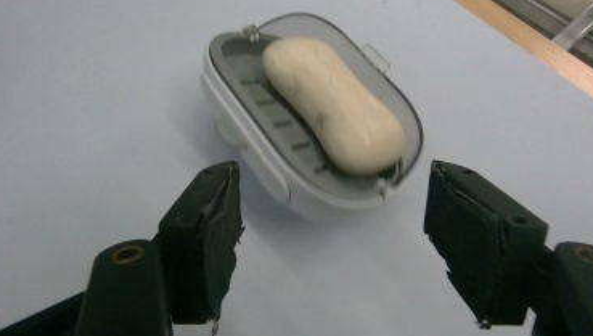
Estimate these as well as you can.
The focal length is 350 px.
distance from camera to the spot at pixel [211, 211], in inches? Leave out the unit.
3.0
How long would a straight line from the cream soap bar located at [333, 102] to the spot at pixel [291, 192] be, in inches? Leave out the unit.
1.9
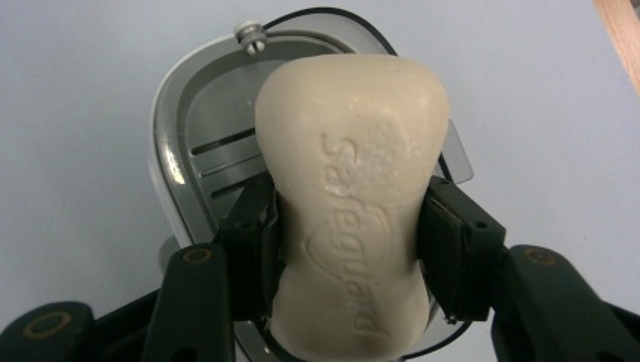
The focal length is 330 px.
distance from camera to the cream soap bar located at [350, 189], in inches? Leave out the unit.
3.1
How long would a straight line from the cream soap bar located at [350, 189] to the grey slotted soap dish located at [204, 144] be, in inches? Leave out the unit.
1.8
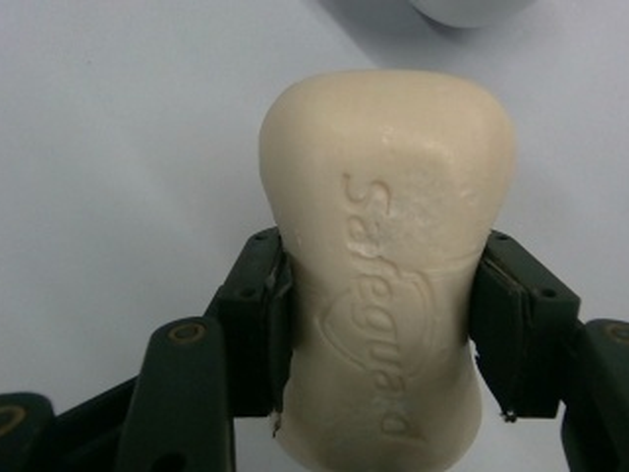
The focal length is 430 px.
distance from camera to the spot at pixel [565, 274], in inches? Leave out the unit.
7.2
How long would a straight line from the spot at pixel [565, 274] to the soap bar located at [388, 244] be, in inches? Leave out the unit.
5.7
